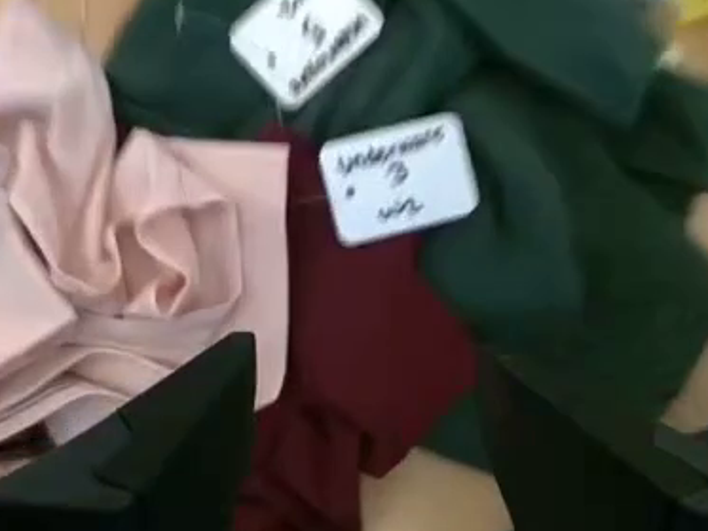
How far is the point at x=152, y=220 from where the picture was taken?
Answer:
Maybe 196 mm.
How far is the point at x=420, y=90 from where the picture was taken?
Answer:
Maybe 222 mm.
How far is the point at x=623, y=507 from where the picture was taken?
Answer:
Maybe 68 mm.
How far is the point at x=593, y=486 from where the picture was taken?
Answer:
Maybe 73 mm.
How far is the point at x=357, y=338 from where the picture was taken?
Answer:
Maybe 214 mm.
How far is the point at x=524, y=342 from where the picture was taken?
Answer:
Maybe 236 mm.
